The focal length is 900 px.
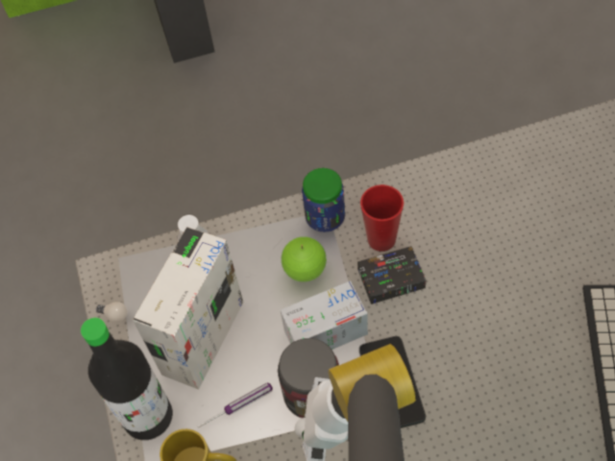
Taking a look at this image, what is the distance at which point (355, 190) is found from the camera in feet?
5.01

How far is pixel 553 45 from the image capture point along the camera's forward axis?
8.183 ft

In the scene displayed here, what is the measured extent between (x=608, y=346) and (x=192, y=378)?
0.62 metres

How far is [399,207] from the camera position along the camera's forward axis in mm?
1403

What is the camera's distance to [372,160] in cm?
232.6

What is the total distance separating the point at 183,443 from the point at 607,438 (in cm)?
60.4

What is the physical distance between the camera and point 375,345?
1.36m

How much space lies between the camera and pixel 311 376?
4.055ft

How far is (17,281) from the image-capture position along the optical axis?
86.81 inches

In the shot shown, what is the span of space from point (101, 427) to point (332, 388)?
3.838ft

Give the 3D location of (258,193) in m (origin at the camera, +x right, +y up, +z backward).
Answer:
(-0.127, 0.095, -2.296)

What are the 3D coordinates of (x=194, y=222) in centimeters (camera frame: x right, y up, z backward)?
(-16.8, 1.2, -134.1)

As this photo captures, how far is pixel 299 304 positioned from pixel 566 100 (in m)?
1.35

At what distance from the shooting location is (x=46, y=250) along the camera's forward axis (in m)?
2.25

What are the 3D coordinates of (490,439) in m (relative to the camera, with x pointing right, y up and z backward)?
(0.264, -0.301, -1.285)

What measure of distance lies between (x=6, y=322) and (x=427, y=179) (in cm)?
115.1

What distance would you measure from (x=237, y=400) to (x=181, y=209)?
1.03 meters

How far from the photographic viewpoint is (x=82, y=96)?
2.51m
